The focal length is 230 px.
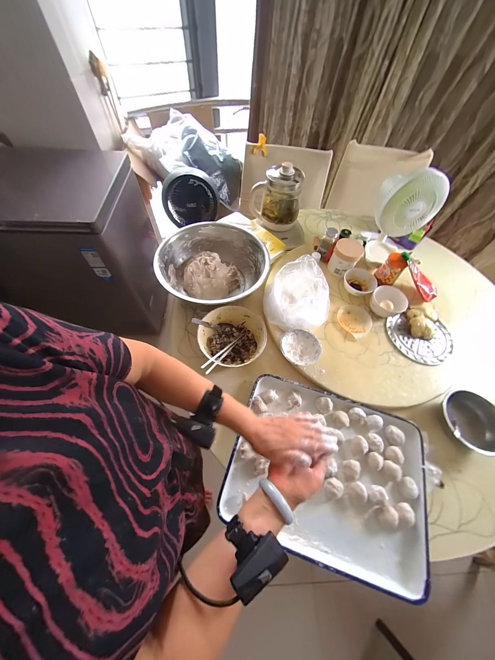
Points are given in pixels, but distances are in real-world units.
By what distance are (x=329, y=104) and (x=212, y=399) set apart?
2.03 metres

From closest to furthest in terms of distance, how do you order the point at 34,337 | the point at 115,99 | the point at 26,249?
the point at 34,337 → the point at 26,249 → the point at 115,99

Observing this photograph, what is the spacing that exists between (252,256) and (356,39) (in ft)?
4.70

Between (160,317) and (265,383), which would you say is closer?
(265,383)

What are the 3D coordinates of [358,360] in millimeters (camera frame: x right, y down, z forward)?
(343, 95, 705)

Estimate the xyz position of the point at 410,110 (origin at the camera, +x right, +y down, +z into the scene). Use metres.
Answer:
(0.928, -1.250, 1.301)

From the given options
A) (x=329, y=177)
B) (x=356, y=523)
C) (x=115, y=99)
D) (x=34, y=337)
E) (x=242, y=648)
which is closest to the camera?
(x=34, y=337)

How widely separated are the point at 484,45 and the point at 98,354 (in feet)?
6.74

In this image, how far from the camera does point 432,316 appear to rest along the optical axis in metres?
0.76

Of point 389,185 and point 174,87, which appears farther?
point 174,87

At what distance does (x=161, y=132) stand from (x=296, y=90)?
86.3 cm

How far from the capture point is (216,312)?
72.9 cm

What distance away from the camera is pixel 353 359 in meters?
0.71

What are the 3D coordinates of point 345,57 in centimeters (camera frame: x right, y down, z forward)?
(55.5, -155.3, 129.8)

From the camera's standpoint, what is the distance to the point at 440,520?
54.7 cm

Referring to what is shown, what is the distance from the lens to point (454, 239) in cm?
156.9

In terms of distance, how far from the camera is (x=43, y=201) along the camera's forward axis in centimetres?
131.7

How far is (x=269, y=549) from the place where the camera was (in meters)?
0.29

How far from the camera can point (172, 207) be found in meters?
1.03

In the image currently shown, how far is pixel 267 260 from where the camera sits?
767 mm

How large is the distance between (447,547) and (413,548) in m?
0.09

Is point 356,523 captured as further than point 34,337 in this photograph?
Yes

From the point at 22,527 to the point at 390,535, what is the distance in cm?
69.2
